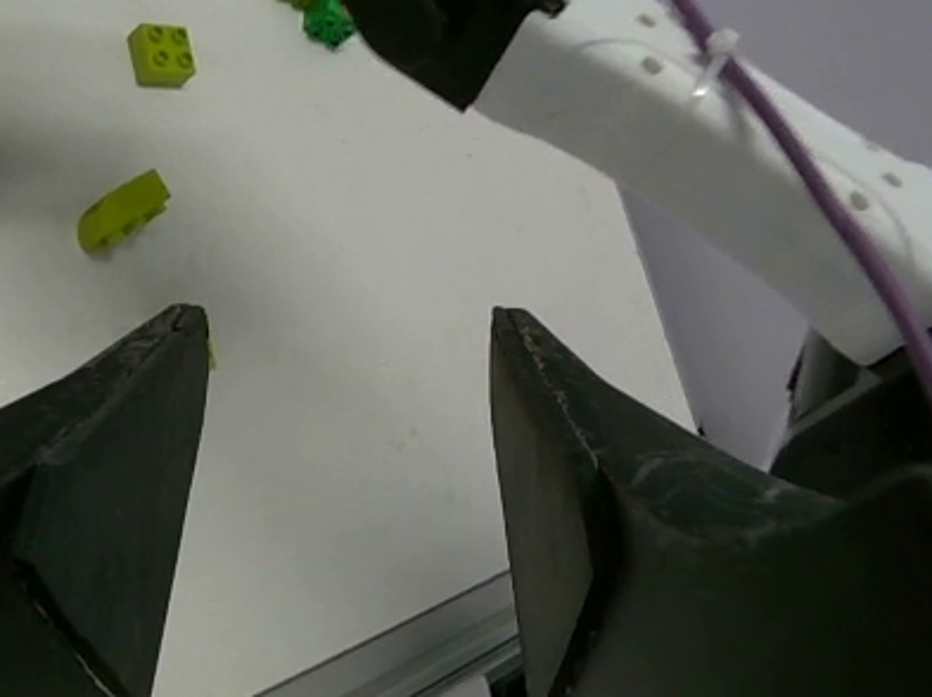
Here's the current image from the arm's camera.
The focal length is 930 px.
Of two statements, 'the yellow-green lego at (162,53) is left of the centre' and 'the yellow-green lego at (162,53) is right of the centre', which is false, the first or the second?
The second.
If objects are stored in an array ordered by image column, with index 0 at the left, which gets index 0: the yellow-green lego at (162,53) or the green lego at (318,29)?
The yellow-green lego.
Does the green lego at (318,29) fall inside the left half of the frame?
Yes.
